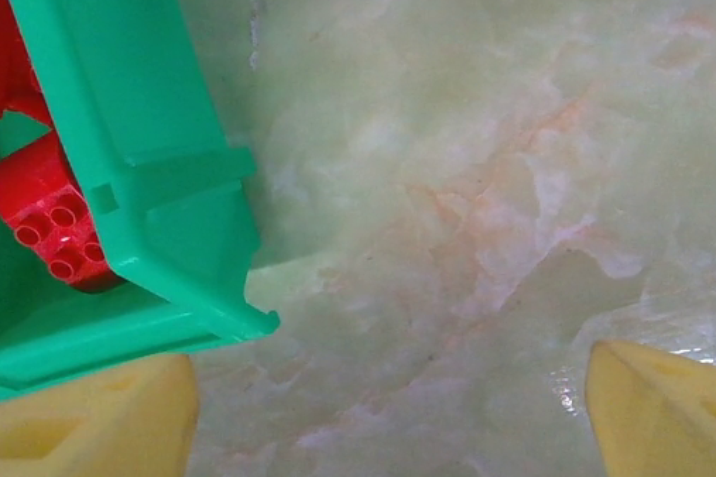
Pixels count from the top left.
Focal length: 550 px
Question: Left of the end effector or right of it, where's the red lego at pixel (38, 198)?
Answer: left

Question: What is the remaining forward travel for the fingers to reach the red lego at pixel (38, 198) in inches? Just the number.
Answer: 3.5

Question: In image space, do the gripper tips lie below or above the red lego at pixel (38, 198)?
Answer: below

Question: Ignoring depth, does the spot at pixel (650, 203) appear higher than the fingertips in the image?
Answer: yes

